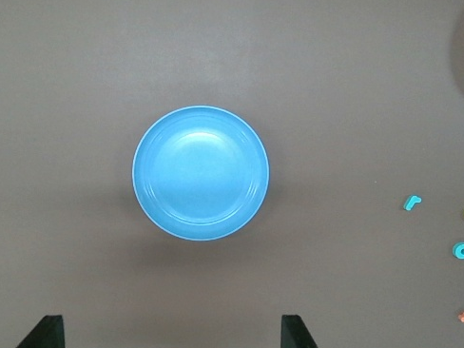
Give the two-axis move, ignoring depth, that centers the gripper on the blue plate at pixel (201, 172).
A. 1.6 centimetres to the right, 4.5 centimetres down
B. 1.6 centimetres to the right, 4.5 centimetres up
B. 1.6 centimetres to the right, 4.5 centimetres up
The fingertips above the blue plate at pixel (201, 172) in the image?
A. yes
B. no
B. no
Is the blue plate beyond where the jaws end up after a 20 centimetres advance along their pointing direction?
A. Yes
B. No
A. Yes
